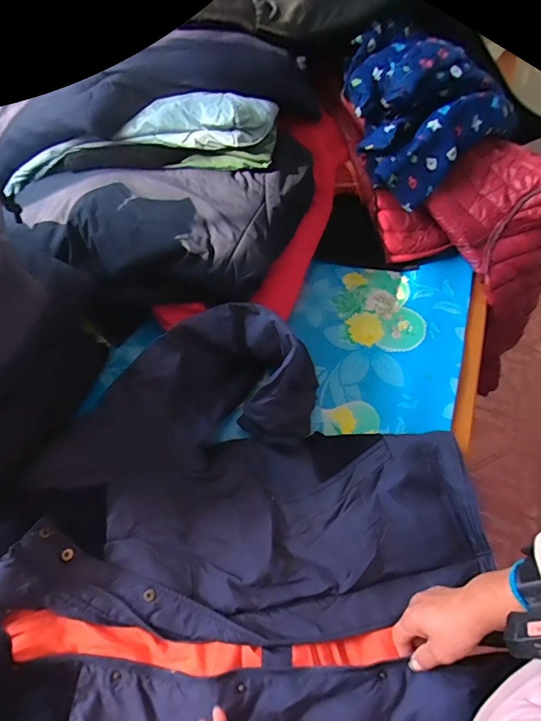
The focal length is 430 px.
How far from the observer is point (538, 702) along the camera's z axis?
1.239 feet

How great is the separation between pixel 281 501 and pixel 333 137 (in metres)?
0.647

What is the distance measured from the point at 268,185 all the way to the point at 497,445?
3.676 ft

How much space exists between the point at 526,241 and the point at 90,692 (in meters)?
0.987

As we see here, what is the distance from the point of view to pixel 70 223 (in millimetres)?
635

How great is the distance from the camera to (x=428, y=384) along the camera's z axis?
713 millimetres

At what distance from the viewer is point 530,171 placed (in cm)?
78.3

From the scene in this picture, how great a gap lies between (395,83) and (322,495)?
68.3 cm

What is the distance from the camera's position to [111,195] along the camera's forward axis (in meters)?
0.638

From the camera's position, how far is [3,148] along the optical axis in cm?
74.0

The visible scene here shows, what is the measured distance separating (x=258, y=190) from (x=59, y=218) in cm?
30.2

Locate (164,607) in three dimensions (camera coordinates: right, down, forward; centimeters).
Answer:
(-13.0, 30.4, 53.2)

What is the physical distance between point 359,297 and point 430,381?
0.207 meters

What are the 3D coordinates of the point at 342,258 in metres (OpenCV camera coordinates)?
(0.151, -0.213, 0.900)

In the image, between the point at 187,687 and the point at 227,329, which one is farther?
the point at 227,329

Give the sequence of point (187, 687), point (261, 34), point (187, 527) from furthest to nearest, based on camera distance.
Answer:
1. point (261, 34)
2. point (187, 527)
3. point (187, 687)

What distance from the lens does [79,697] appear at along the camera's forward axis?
1.639 ft

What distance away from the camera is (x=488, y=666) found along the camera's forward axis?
502mm

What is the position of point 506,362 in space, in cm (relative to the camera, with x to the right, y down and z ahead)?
(82.8, 0.9, 151.6)

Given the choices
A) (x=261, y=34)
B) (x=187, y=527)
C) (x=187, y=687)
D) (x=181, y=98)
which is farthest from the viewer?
(x=261, y=34)

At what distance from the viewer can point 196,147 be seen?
654mm

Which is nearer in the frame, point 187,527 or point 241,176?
point 187,527

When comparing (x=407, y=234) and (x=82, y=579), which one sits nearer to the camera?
(x=82, y=579)
